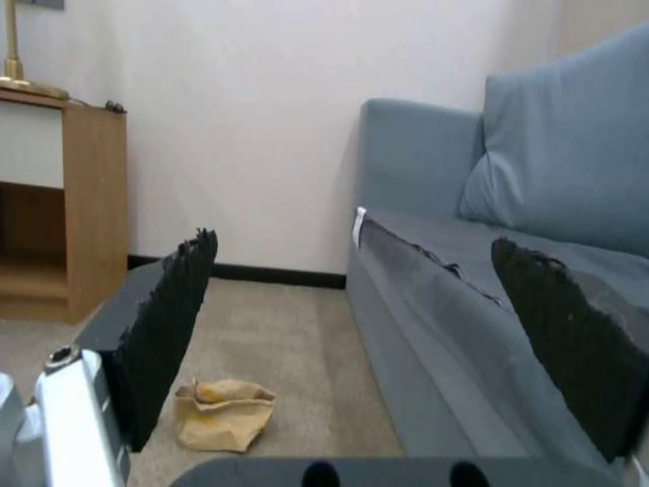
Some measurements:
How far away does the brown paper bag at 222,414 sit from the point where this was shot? 62.2cm
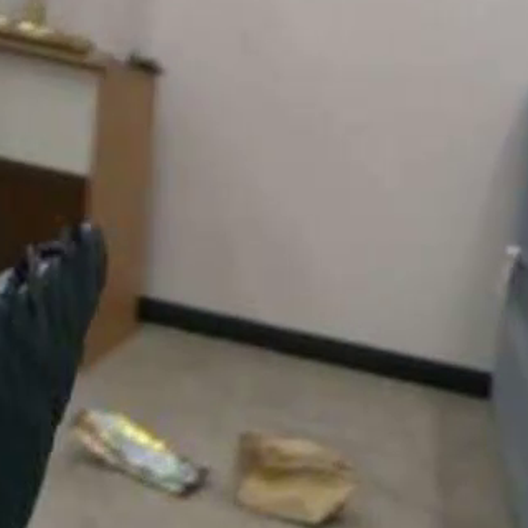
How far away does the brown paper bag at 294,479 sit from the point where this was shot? 116.5cm
